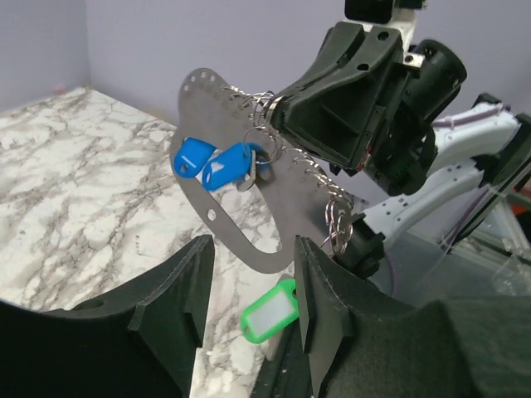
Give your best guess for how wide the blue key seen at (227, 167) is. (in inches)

0.8

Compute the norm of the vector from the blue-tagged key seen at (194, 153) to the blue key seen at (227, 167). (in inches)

1.2

